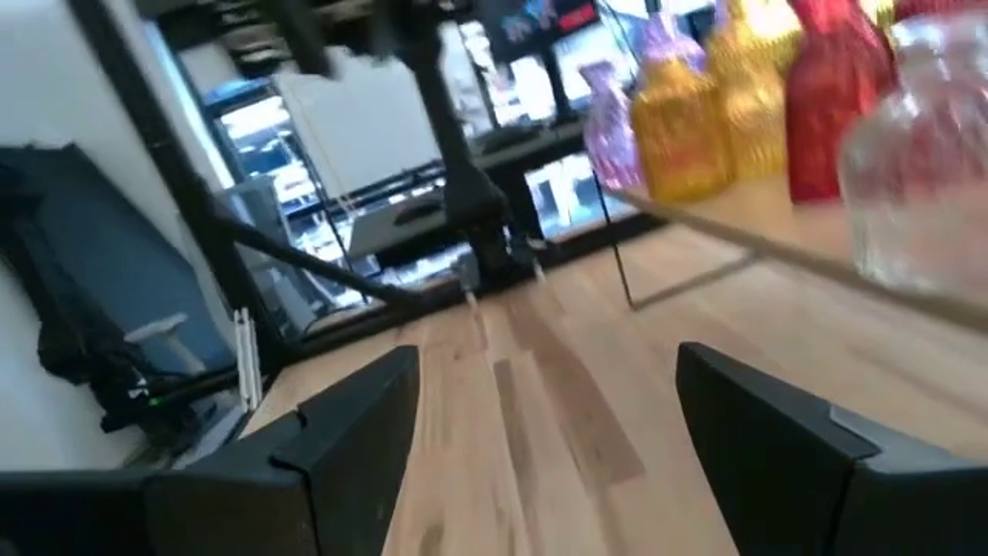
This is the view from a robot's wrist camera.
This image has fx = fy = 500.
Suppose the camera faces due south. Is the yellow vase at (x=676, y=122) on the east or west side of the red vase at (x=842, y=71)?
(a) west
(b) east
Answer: (b) east
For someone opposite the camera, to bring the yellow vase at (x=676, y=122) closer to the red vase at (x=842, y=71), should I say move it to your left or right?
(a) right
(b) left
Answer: (b) left
